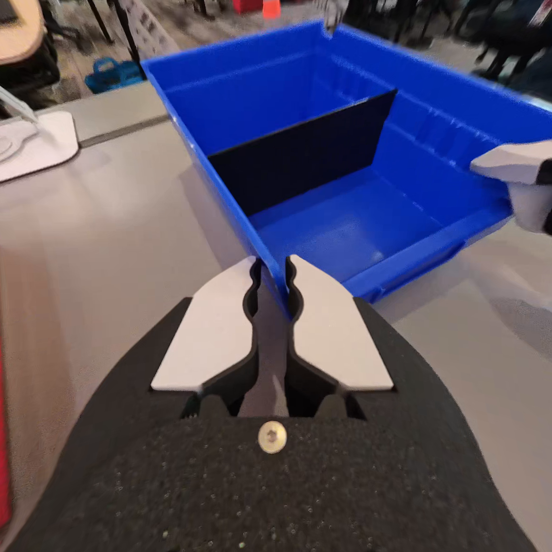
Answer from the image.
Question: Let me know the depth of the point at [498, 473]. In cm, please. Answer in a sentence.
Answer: Looking through the camera, the point at [498, 473] is about 13.6cm away.

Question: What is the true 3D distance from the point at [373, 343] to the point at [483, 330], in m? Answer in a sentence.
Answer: The estimated distance from the point at [483, 330] to the point at [373, 343] is 0.168m.

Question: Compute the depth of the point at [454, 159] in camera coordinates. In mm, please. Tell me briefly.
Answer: The point at [454, 159] is at a depth of 201mm.

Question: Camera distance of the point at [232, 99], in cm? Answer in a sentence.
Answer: The distance between the lens and the point at [232, 99] is 27.4cm.

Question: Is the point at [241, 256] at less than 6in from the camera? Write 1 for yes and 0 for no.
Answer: 0

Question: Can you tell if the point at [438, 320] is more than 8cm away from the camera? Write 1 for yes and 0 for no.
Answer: 1

